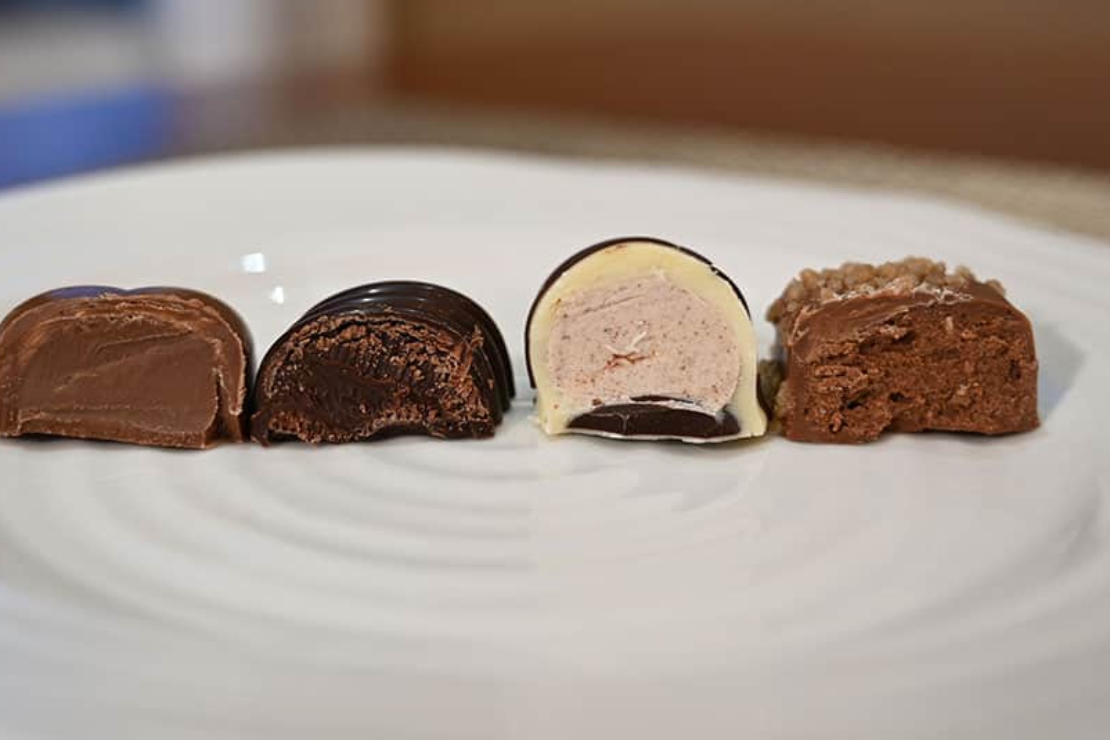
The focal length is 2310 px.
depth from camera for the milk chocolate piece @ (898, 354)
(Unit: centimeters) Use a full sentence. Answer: The camera sees the milk chocolate piece @ (898, 354) at a depth of 23.9 cm.
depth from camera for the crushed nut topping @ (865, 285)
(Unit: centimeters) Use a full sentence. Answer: The camera sees the crushed nut topping @ (865, 285) at a depth of 24.3 cm.
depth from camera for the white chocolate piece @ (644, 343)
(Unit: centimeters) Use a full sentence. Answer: The camera sees the white chocolate piece @ (644, 343) at a depth of 24.0 cm.
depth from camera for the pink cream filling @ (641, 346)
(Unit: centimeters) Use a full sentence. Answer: The camera sees the pink cream filling @ (641, 346) at a depth of 24.0 cm.
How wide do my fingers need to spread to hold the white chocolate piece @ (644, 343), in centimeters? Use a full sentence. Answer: The breadth of the white chocolate piece @ (644, 343) is about 2.4 cm.
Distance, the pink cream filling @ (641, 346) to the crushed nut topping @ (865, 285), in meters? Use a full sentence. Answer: The real-world distance between the pink cream filling @ (641, 346) and the crushed nut topping @ (865, 285) is approximately 0.025 m.
